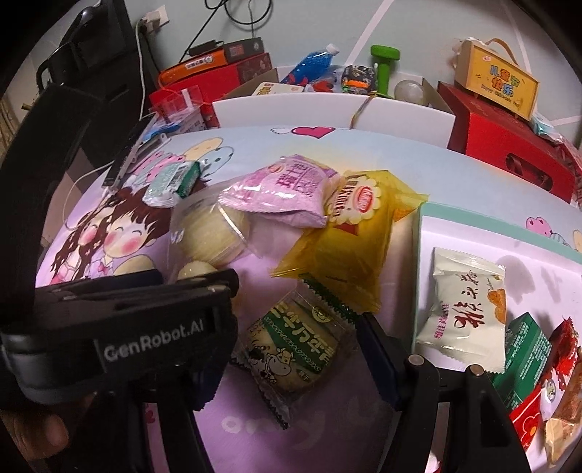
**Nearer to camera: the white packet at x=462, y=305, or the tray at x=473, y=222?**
The white packet.

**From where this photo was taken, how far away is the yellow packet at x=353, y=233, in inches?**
4.6 in.

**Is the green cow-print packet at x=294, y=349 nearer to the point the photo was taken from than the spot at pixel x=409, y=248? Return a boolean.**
True

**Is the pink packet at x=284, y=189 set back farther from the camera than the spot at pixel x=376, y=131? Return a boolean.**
False

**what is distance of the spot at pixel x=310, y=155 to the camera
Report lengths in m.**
0.231 m.

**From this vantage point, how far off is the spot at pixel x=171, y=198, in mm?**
208 mm.

